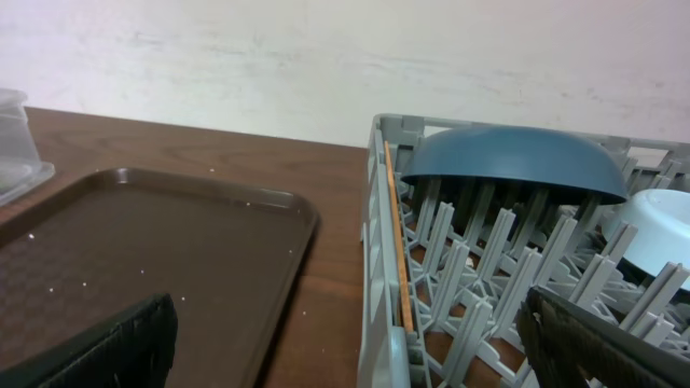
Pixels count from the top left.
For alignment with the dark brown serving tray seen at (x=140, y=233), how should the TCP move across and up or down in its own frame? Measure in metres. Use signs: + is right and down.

[-0.216, 0.123]

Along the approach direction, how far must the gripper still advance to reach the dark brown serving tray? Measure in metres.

0.246

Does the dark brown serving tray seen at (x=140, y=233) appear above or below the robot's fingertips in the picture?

above

